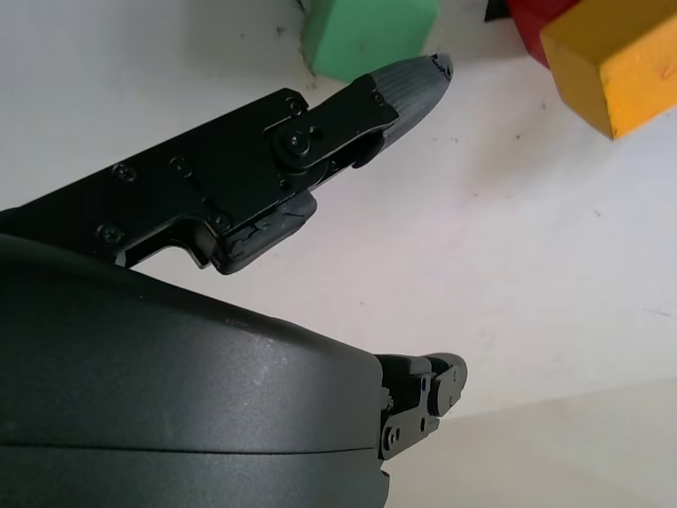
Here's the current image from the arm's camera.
Question: Is the surface at (559, 36) in front of the surface at (510, 96), as seen from the camera? (yes/no)
Answer: yes

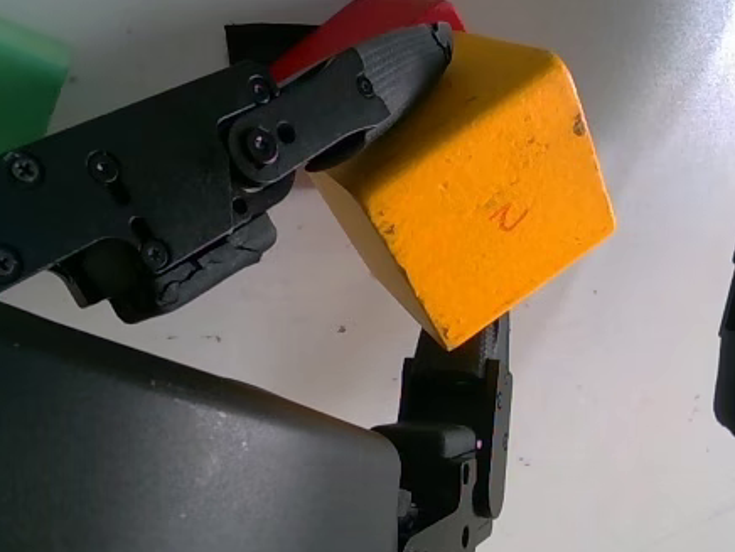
Question: Is the surface at (712, 70) in front of the surface at (526, 463), as seen from the camera? (yes/no)
Answer: yes

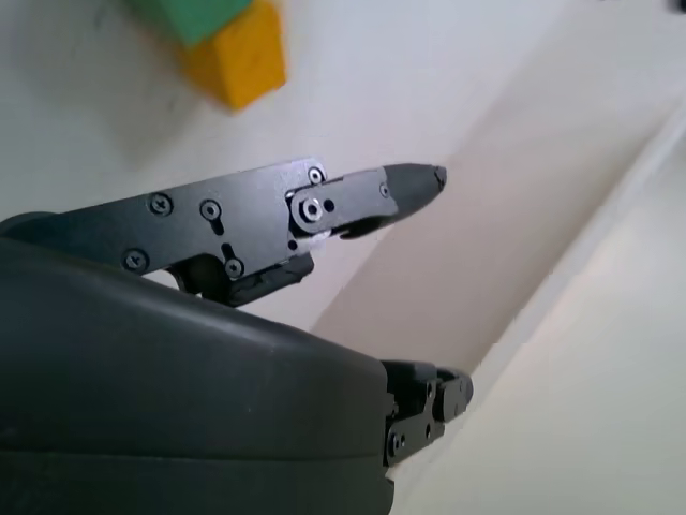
Question: Is the surface at (481, 144) in front of the surface at (103, 101), as seen from the camera? (yes/no)
Answer: no

